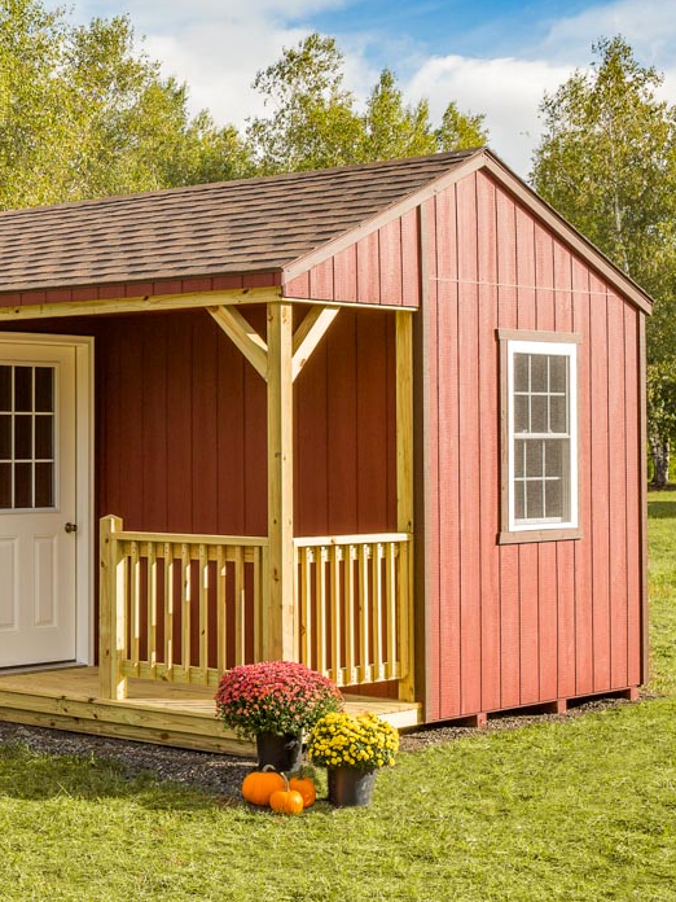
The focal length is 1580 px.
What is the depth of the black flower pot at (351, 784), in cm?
698.0
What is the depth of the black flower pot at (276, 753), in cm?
734.0
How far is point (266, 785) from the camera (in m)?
7.012
